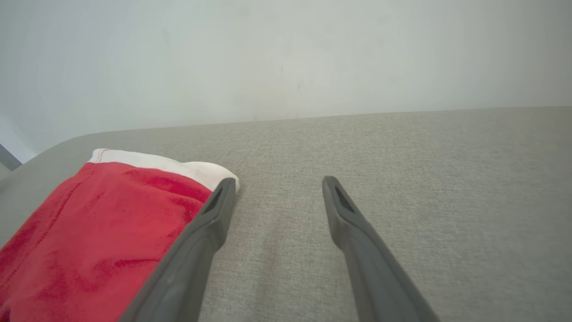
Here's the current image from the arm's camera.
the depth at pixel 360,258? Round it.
3 in.
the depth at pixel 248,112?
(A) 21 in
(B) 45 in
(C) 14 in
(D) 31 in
(A)
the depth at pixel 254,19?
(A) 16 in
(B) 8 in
(A)
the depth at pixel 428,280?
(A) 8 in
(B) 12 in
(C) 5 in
(C)
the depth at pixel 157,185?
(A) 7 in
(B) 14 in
(A)
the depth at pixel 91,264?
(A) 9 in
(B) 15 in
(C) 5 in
(C)
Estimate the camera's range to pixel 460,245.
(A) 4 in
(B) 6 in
(B)
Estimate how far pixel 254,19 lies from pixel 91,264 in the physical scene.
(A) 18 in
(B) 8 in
(A)
